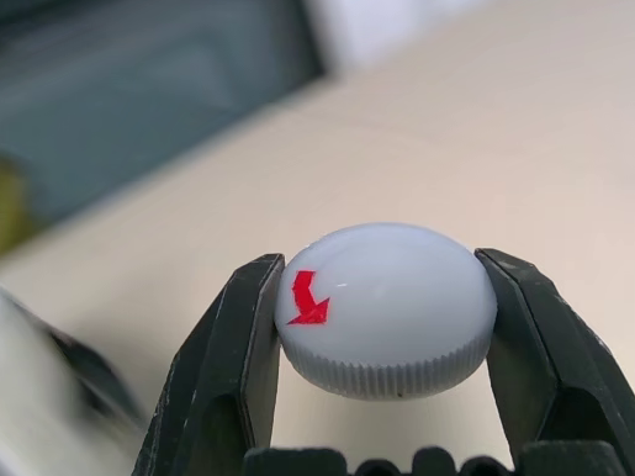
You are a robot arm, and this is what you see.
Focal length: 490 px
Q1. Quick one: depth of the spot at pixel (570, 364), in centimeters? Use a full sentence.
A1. The camera sees the spot at pixel (570, 364) at a depth of 8.1 cm.

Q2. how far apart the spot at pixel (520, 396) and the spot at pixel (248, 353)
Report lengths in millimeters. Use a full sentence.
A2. distance from the spot at pixel (520, 396) to the spot at pixel (248, 353) is roughly 53 mm

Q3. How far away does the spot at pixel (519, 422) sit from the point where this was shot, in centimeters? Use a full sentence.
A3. From where the picture was taken, the spot at pixel (519, 422) is about 9.3 cm away.

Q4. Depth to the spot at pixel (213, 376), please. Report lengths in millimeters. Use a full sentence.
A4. From where the picture was taken, the spot at pixel (213, 376) is about 83 mm away.

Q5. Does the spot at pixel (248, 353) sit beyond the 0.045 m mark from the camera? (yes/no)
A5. yes

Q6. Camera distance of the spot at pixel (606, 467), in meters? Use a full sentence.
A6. The spot at pixel (606, 467) has a depth from the camera of 0.060 m.

